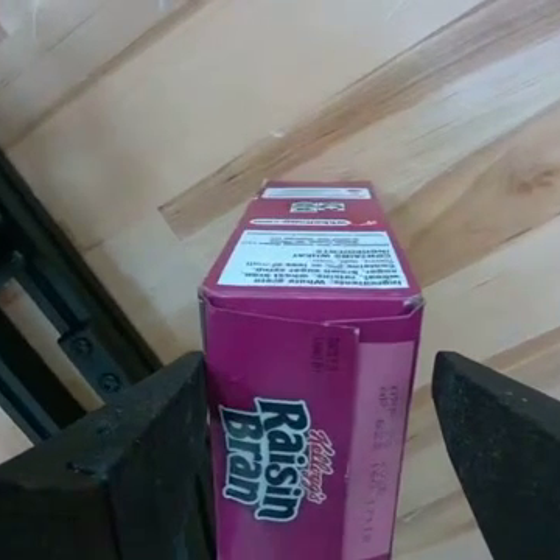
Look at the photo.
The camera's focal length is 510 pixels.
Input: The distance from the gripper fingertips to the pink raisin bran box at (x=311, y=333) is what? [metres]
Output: roughly 0.022 metres
